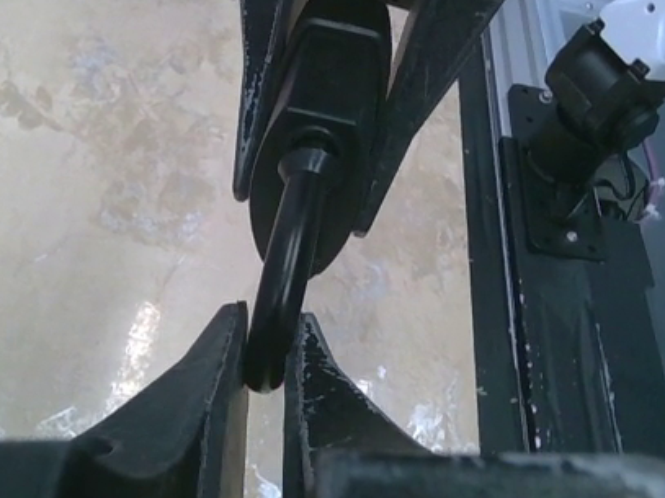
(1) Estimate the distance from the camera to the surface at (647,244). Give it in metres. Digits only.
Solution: 0.576
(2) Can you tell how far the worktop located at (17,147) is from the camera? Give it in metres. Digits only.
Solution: 0.482
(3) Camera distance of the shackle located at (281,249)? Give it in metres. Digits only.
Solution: 0.133
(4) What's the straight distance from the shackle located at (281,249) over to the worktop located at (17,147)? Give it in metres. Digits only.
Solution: 0.429
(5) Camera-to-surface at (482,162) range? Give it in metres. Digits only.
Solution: 0.596
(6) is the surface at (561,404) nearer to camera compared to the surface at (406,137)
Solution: no
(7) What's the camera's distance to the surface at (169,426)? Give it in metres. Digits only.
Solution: 0.082
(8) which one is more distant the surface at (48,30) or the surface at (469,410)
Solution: surface at (48,30)
